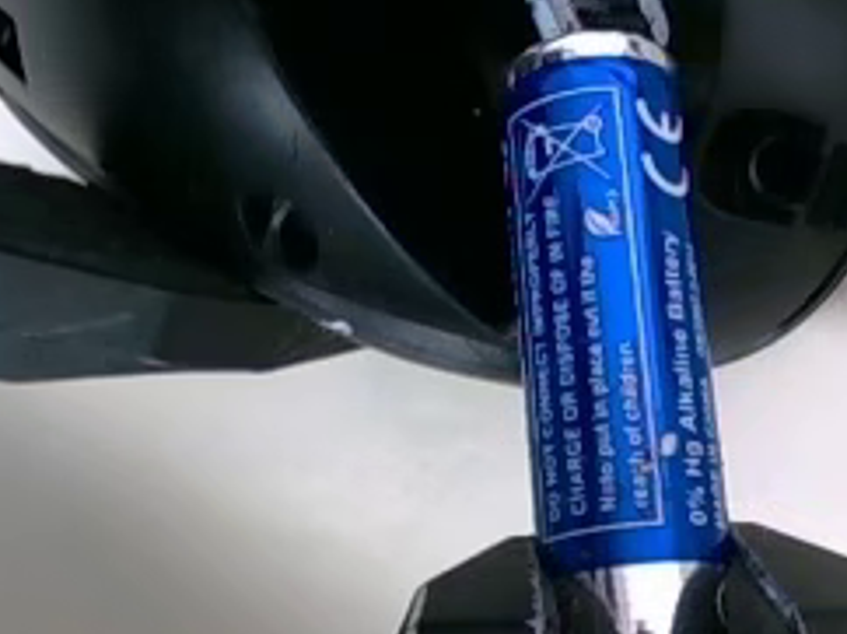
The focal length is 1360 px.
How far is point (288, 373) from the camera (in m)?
0.162
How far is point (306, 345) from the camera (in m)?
0.140
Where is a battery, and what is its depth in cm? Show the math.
Pixel: (631, 520)
Edge pixels: (527, 376), (708, 359)
Span in pixels = sqrt((708 - 527)^2 + (376 - 359)^2) = 182 px
Actual span ≈ 1.4 cm
Distance = focal length * actual span / span in pixels = 1360 * 1.4 / 182 = 10.5 cm
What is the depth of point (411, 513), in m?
0.157
